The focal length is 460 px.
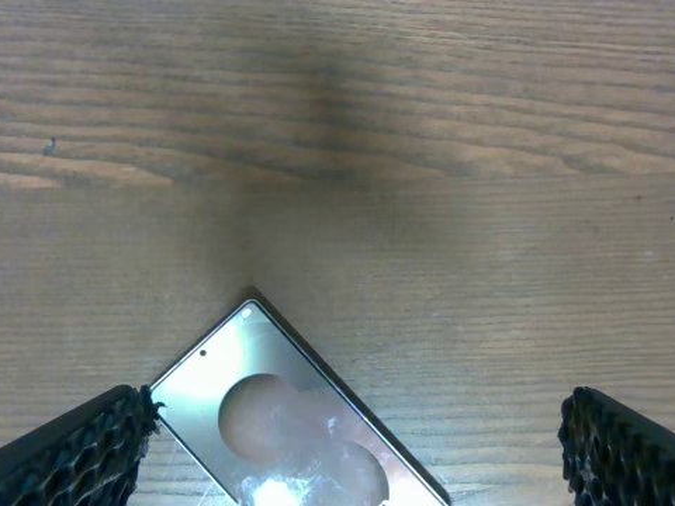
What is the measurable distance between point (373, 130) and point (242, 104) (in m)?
0.08

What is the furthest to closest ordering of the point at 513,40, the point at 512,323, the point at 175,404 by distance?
the point at 513,40, the point at 512,323, the point at 175,404

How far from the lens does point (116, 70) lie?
27.5 cm

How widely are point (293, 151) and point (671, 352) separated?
0.856ft

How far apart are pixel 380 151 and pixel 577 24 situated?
16.8cm

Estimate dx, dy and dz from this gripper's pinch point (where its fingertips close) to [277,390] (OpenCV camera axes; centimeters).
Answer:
(-3.5, 4.0, 15.1)

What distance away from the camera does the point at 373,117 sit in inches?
11.04

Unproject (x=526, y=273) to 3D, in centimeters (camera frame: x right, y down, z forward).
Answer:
(11.4, 1.2, 27.0)

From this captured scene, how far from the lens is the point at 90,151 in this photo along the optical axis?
0.871 ft

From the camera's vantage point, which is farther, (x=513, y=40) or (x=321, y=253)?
(x=513, y=40)

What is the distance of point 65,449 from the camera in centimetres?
7.6

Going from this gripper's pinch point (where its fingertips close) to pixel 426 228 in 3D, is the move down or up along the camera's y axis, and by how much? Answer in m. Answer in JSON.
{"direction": "up", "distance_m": 0.049}

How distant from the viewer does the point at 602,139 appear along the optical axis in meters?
0.29

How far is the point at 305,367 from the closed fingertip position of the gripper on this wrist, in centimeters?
15.4

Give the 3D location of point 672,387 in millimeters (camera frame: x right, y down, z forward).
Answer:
(203, 81, 265)

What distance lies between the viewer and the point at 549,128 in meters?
0.29

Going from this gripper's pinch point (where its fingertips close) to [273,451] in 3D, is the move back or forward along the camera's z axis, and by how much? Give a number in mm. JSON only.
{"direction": "forward", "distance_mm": 146}

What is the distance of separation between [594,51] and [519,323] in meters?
0.19

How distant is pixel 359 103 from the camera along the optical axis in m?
0.28

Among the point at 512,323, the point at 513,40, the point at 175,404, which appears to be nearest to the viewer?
the point at 175,404

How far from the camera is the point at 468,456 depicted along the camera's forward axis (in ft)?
0.82

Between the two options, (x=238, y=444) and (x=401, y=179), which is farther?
(x=401, y=179)

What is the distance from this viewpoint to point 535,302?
0.27 m

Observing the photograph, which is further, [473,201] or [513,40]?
[513,40]

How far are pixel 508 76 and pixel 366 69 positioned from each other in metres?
0.09

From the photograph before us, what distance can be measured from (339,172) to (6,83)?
0.649 ft

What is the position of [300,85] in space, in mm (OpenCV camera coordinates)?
(-22, -103, 281)
